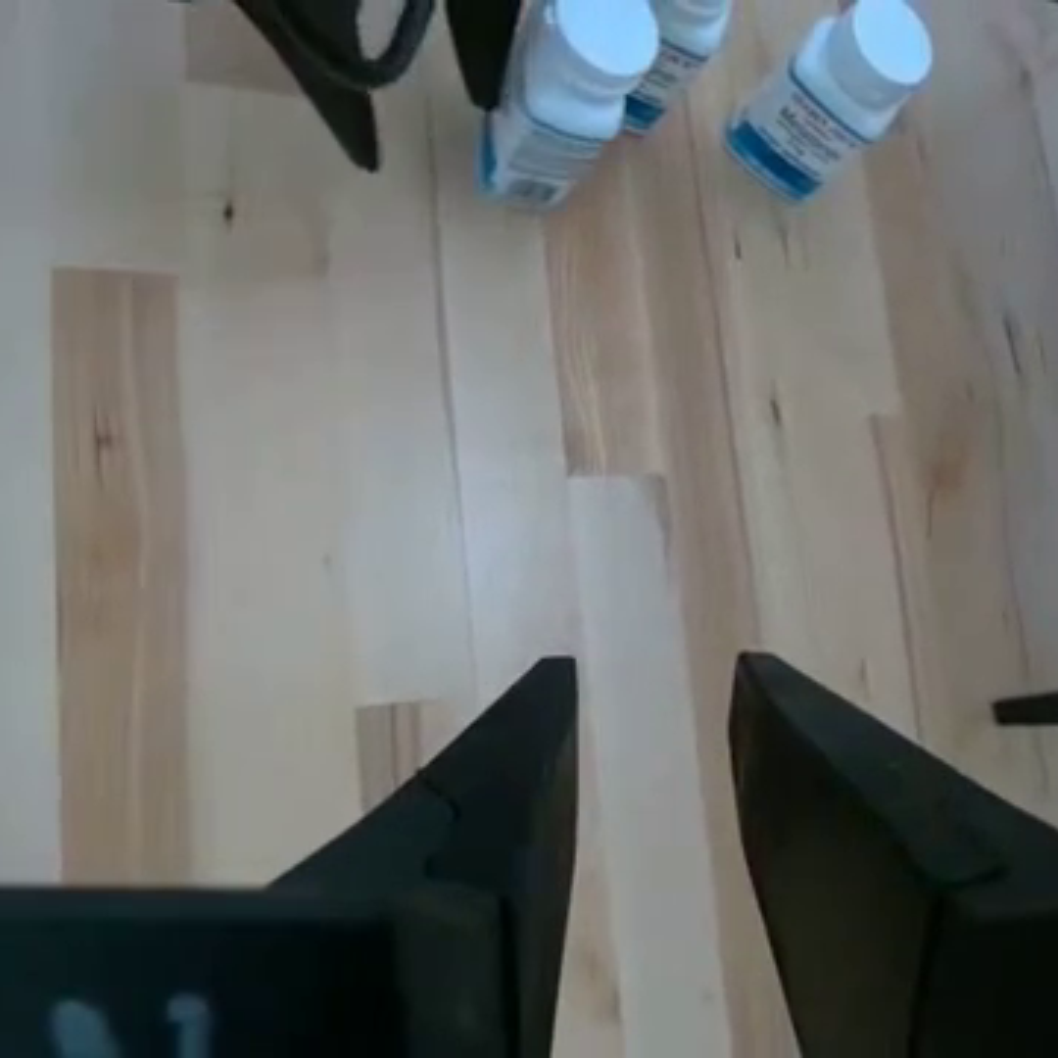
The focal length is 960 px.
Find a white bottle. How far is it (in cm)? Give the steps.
Location: (821, 113)
Endpoints: (795, 57), (879, 135)
Span in pixels = sqrt((879 - 795)^2 + (135 - 57)^2) = 115 px
Real span ≈ 4.6 cm
Depth = focal length * real span / span in pixels = 960 * 4.6 / 115 = 38.4 cm
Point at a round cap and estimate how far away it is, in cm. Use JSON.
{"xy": [592, 69], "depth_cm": 31.2}
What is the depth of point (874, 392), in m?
0.446
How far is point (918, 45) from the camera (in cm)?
37.5
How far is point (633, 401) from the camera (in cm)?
39.3
